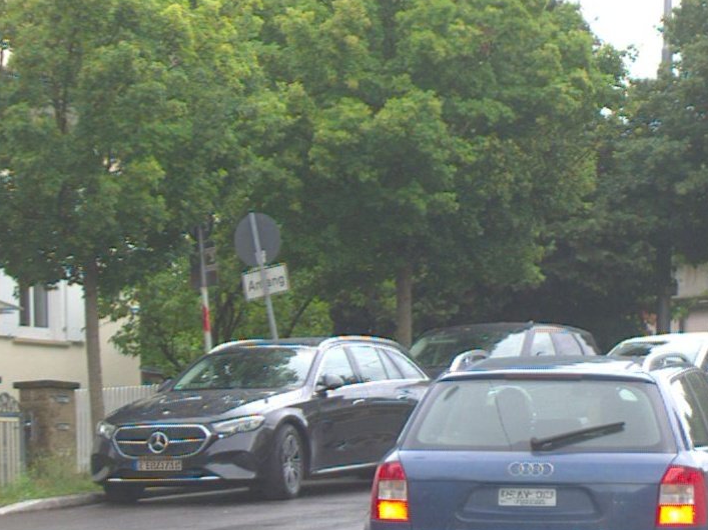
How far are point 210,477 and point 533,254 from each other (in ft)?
38.7

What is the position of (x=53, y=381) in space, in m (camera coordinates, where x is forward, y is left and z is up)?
(44.52, 3.90, -1.50)

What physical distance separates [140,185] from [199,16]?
1972 mm

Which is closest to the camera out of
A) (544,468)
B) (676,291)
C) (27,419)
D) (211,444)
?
(544,468)

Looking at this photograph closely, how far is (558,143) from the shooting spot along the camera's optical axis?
4061cm

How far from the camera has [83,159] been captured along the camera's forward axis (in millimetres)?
33620

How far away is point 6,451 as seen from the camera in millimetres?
38851

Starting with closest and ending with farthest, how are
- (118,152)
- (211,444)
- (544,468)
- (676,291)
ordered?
(544,468) < (211,444) < (118,152) < (676,291)

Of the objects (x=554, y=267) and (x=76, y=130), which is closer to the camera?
(x=76, y=130)

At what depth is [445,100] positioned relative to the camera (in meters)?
38.8

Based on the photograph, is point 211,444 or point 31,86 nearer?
point 211,444

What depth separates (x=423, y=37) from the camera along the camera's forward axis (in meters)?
41.1

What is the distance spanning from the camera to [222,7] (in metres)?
36.0

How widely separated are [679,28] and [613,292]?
14.8ft

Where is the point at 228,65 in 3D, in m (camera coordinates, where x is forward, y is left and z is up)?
(34.37, 1.25, 1.99)

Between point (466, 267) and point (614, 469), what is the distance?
88.2 feet

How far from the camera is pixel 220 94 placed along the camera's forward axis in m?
34.1

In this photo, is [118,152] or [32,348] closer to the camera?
[118,152]

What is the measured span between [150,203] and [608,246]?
1690 centimetres

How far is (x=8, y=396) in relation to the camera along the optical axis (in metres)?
38.9

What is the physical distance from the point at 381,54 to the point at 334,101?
2.64 ft

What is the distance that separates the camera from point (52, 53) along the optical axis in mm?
32873

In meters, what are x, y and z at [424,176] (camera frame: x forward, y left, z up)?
(40.51, -0.82, 1.04)
